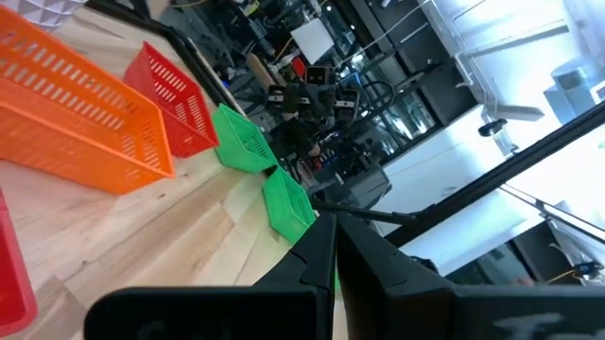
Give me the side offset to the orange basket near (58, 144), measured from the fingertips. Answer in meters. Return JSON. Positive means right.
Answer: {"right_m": -0.193}
